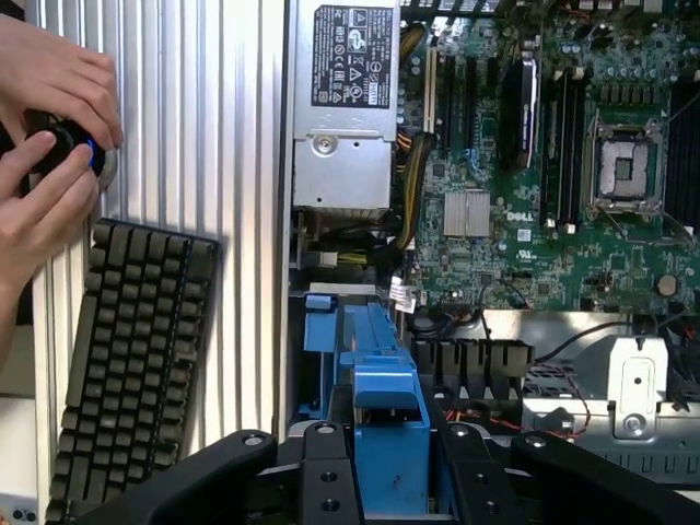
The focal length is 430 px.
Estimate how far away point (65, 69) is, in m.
0.401
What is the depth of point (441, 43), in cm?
41.9
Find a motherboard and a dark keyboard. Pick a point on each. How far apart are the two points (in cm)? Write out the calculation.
Motherboard: at (560, 108), depth ≈ 41.2 cm
Dark keyboard: at (144, 306), depth ≈ 42.2 cm
Offset in the image plane ≈ 44.8 cm
Depth offset = 42.2 - 41.2 = 1.0 cm
Distance = sqrt(offset in the image plane^2 + depth offset^2) = sqrt(44.8^2 + 1.0^2) = 44.8 cm
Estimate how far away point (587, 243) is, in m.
0.430
